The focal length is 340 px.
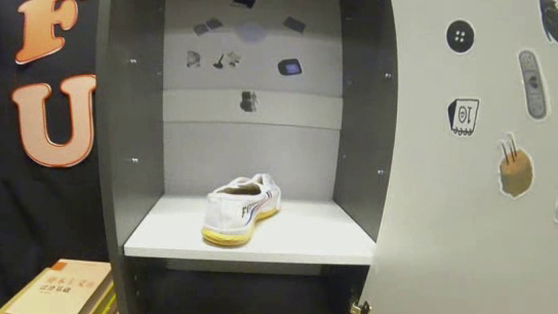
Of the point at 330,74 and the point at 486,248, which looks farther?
the point at 330,74

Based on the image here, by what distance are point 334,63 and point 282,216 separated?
37.5 centimetres

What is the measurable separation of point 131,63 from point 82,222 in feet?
1.82

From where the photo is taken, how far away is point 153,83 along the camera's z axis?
1.817 feet

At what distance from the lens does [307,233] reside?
492 millimetres

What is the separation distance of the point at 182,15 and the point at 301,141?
1.254ft

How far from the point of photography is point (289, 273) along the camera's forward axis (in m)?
0.66

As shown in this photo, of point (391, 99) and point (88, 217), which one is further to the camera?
point (88, 217)

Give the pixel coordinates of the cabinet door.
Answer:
(505,207)

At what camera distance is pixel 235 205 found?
0.42 metres

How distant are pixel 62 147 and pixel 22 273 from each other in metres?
0.46

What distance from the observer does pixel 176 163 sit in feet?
2.17

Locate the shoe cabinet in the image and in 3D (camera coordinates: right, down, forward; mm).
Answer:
(248, 146), at (-59, -25, 674)

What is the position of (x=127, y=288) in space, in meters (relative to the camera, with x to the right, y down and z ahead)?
(-0.200, 0.195, 0.379)

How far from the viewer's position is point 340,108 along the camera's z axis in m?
0.68

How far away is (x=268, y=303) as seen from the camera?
54.3 centimetres

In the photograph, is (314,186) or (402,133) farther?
(314,186)

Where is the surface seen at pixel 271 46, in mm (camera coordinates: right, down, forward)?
(-3, -261, 656)

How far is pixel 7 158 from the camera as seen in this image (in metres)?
0.69
